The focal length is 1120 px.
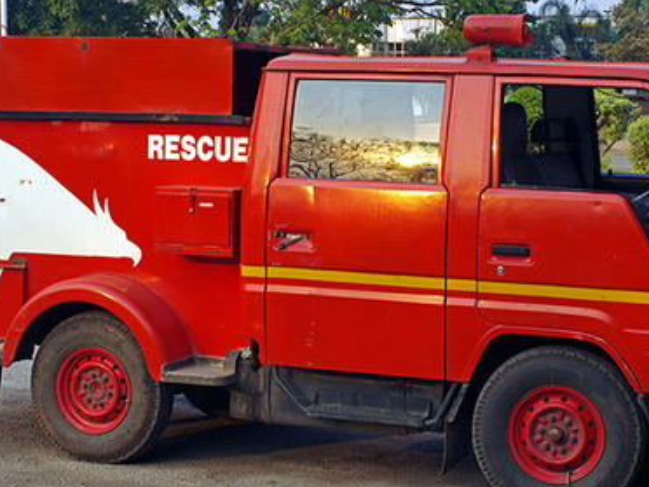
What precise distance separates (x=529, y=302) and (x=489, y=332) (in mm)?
262

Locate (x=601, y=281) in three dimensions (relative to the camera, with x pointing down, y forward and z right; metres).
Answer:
(0.19, 5.45, 1.36)

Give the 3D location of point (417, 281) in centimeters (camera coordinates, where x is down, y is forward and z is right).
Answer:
(20, 581, 49)

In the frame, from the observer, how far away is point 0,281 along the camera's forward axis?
22.7 ft

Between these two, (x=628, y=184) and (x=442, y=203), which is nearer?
(x=442, y=203)

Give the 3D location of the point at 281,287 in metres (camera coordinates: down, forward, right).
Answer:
(0.24, 6.12, -0.23)

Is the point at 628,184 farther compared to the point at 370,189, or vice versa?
the point at 628,184

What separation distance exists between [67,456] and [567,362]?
3.13 meters

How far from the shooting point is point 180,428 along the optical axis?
7553mm

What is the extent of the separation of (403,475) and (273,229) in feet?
5.43

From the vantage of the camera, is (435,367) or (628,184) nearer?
(435,367)

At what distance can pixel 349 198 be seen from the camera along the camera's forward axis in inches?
234

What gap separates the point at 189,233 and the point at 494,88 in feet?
6.28

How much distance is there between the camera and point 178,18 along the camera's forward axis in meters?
32.0

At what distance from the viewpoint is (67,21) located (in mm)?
32490

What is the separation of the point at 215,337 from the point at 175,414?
1641mm

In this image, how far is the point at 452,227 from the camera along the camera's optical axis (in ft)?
18.7

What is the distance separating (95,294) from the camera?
21.4 ft

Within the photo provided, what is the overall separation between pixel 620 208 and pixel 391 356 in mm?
1431

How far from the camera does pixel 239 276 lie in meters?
6.40

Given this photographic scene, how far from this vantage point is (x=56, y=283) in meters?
6.79
